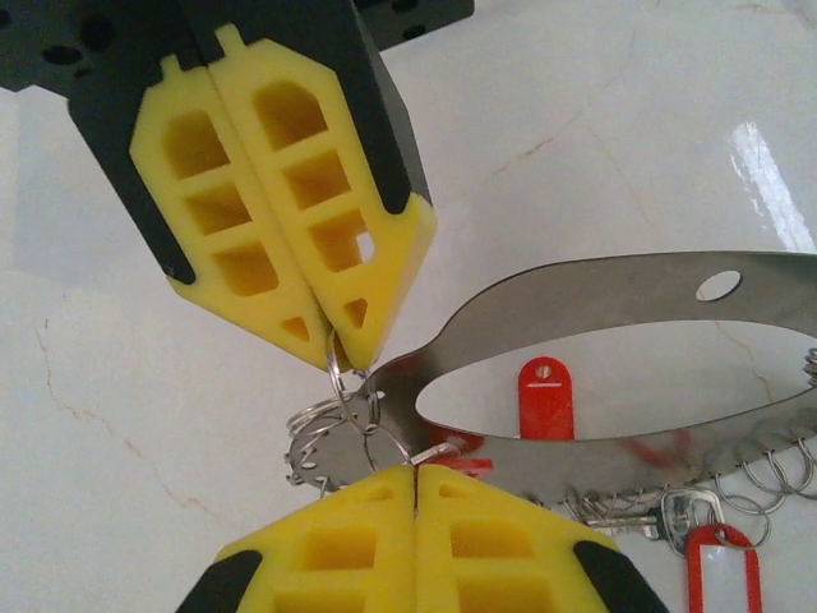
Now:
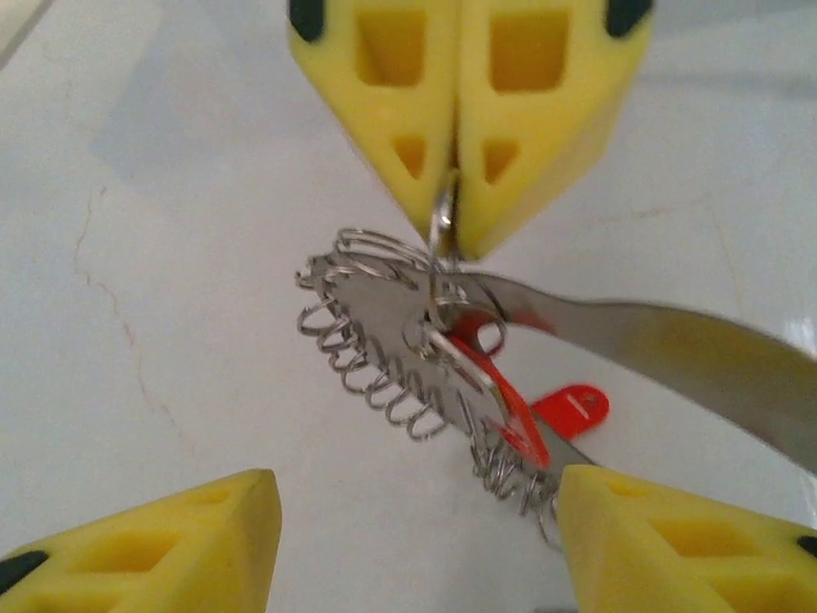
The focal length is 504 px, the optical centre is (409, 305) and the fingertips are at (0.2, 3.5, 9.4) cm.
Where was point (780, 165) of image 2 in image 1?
[633, 57]
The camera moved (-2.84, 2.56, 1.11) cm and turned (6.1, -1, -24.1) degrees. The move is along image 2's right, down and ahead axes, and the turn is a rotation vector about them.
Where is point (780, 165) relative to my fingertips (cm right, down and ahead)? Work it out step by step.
Same point in image 1: (633, 57)
Lens distortion: small
Corrected for the turn = (633, 57) rotated by (-6.1, 1, 24.1) degrees = (705, 227)
Shift in x = 705 − 780 = -75 px
Pixels from centre = 705 − 409 = 296 px
Depth = (focal length × move right − pixels from centre × move ahead) / shift = (504 × (-2.84) − 296 × 1.11) / (-75) = (-1431.36 − 328.56) / (-75) = -1759.92 / (-75) = 23.5 cm
Right of the camera ≈ 17.6 cm
Down from the camera ≈ -6.6 cm
Offset = (right, down, depth) − fingertips = (17.6, -6.6, 23.5) − (0.2, 3.5, 9.4) = (17.4, -10.1, 14.1) cm
Between the fingers? no
